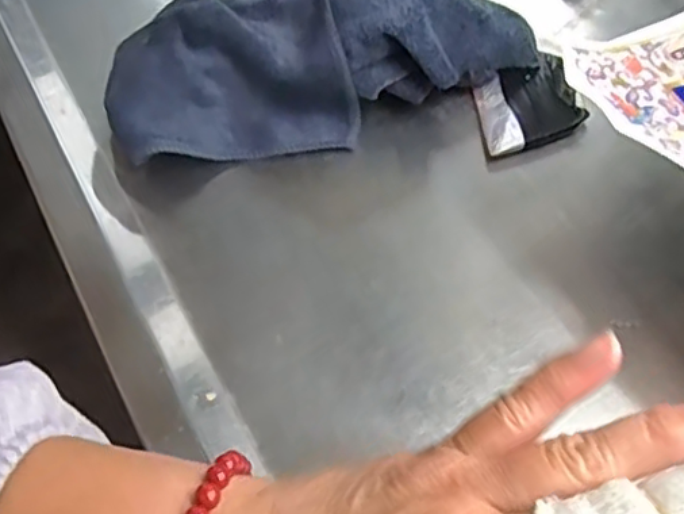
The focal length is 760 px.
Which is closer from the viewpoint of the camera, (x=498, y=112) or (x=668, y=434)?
(x=668, y=434)

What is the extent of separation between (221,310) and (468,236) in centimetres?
13.4

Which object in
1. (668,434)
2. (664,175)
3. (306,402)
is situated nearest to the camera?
(668,434)

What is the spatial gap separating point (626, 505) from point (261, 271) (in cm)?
23.3

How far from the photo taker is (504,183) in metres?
0.421

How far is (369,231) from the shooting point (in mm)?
399

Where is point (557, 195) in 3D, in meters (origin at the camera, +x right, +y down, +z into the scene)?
(0.117, -0.033, 0.417)

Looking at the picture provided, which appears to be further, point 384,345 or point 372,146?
point 372,146

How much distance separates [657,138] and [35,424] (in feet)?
0.869

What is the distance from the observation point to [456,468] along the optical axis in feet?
0.732

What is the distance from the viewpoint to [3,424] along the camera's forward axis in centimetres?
25.6

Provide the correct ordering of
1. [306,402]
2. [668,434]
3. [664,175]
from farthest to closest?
[664,175]
[306,402]
[668,434]

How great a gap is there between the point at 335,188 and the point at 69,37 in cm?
28.7

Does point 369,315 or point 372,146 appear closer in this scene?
point 369,315

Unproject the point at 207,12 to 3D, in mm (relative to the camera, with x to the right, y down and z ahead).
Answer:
(-76, -137, 425)

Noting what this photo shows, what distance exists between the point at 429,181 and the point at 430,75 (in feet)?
0.192

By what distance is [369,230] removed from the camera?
0.400 metres

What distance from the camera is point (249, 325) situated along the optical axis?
1.227 ft

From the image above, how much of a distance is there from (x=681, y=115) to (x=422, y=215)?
0.437 feet

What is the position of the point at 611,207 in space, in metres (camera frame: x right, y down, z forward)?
(0.143, -0.026, 0.409)

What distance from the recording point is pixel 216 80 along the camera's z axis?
0.436m

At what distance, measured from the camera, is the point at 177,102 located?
0.426 m

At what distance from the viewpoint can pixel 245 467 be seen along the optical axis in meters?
0.254
